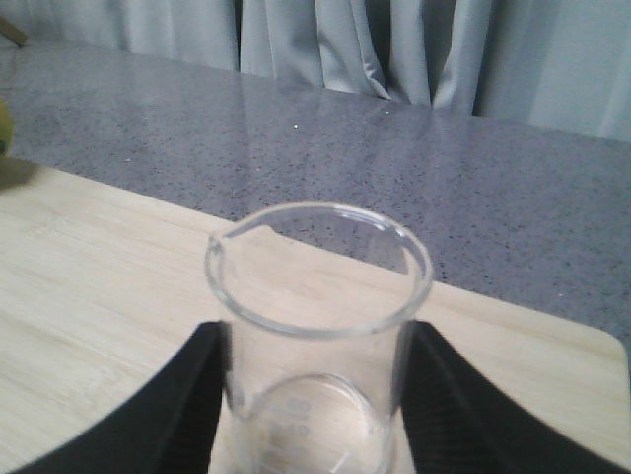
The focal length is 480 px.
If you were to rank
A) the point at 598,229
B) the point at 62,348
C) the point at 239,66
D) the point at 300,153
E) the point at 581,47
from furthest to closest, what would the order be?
the point at 239,66 > the point at 581,47 > the point at 300,153 > the point at 598,229 > the point at 62,348

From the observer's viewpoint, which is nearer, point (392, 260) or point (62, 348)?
point (392, 260)

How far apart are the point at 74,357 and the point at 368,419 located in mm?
95

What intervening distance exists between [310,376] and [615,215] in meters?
0.271

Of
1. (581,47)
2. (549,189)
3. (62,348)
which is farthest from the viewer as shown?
(581,47)

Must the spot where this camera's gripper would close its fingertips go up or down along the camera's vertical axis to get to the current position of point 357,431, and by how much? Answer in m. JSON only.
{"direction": "down", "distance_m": 0.022}

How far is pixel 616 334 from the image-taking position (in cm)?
20.4

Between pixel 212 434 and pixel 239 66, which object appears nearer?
pixel 212 434

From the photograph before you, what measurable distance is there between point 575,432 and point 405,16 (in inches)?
16.11

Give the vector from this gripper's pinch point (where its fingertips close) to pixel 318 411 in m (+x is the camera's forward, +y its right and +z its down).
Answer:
(0.005, -0.001, 0.015)

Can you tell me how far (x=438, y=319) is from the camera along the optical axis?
178mm

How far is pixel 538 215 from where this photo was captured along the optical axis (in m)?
0.296

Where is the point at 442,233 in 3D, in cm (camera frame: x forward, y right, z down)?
(27.2, 6.9, 0.4)

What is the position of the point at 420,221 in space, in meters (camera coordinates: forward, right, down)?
(0.284, 0.060, -0.003)

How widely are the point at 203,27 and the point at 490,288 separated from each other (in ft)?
1.663

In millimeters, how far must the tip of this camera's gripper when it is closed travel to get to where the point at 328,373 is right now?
11

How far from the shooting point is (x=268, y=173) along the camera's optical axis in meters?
0.335

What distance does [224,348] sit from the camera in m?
0.103

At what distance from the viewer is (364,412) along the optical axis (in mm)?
122

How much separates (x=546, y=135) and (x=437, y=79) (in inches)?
4.78

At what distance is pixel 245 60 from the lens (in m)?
0.589

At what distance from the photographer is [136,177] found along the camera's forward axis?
322 mm

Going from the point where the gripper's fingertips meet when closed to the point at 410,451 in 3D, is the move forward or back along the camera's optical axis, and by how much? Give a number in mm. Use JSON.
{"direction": "back", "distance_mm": 42}

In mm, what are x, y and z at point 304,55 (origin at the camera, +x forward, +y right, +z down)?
(544, -17, -191)

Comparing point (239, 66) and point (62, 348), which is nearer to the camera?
point (62, 348)

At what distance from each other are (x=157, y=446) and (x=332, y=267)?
66 mm

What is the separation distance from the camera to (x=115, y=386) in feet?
0.477
